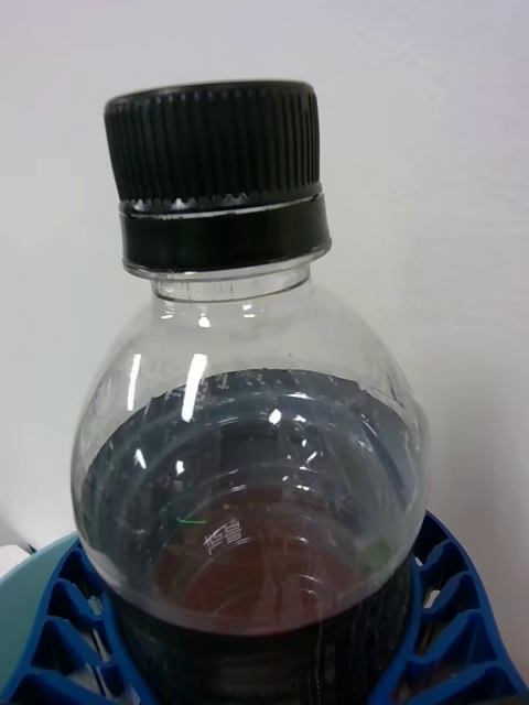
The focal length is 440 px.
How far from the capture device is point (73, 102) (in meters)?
0.30

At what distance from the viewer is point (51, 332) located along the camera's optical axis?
1.338 feet

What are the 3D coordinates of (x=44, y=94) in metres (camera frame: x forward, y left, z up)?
(0.301, 0.151, 0.184)

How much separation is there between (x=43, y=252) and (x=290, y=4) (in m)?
0.26

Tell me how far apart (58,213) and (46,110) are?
0.07 m

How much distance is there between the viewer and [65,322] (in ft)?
1.30

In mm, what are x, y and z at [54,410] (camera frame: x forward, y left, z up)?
(467, 223, -59)

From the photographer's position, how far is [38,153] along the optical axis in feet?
1.05

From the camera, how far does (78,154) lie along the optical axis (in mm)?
315

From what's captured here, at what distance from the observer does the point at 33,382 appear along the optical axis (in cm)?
45.4

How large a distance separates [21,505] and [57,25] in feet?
1.87

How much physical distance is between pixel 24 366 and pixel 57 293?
0.11 metres

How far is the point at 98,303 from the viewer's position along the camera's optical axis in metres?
0.38

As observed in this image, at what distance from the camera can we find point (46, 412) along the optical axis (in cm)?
47.3

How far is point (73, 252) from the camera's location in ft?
1.17

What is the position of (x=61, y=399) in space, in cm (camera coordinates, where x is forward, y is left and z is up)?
(45.5, 21.0, -4.6)

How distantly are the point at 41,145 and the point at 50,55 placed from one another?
5.9 centimetres
